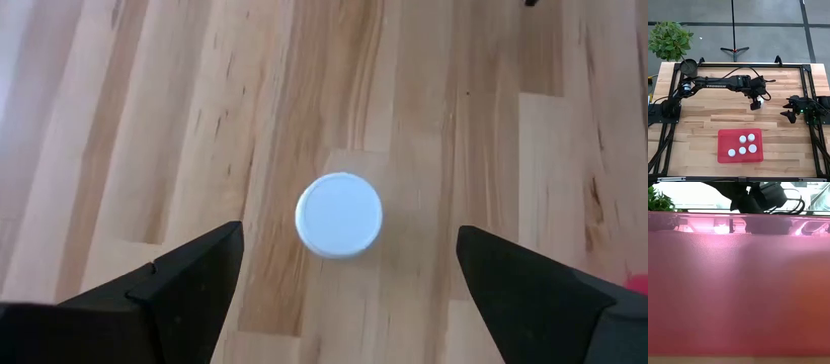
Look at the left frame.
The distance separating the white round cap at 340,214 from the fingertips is 30 mm.
